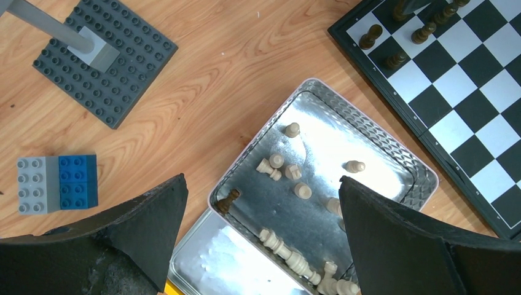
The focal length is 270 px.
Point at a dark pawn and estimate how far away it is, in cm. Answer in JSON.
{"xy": [370, 37], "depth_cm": 27.4}
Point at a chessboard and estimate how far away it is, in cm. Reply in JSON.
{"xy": [447, 82], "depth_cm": 29.3}
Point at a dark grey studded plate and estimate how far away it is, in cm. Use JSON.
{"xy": [107, 92], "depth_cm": 31.8}
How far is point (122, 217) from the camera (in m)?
0.086
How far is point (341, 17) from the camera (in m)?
0.298
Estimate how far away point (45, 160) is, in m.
0.290
